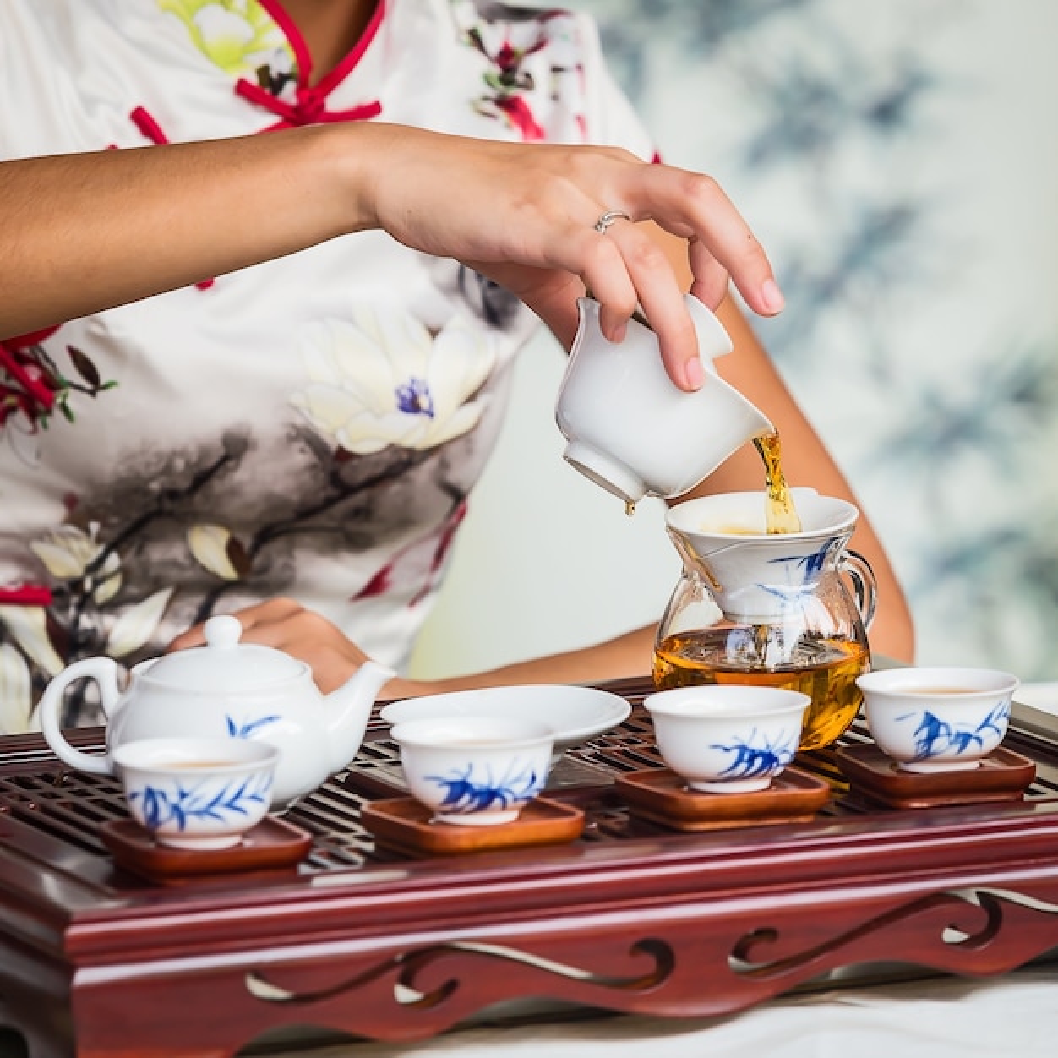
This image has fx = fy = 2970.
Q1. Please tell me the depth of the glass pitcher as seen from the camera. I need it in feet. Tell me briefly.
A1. Depth: 4.3 feet.

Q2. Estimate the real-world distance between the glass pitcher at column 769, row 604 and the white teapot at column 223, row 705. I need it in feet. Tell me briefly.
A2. roughly 0.9 feet

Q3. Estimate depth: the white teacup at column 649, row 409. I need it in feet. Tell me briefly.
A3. Roughly 4.2 feet.

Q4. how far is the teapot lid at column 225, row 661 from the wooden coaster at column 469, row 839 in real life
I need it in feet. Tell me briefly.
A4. About 0.4 feet apart.

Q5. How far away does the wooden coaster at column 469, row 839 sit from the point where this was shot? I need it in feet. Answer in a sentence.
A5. It's about 3.7 feet away.

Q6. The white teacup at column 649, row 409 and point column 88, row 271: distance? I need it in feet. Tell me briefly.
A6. Just about 1.0 feet.

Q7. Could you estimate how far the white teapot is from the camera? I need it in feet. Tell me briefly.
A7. Close to 3.9 feet.

